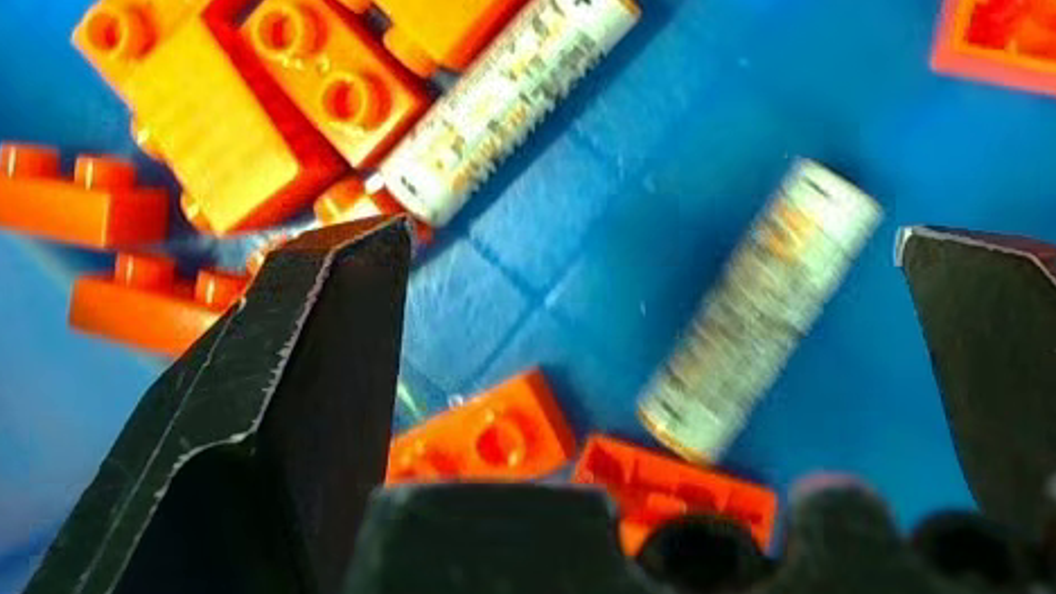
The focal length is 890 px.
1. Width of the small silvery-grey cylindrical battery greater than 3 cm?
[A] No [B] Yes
[A]
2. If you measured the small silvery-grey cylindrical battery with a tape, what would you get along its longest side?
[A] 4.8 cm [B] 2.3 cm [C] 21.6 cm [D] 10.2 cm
[A]
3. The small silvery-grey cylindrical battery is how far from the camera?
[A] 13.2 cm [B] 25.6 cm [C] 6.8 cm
[A]
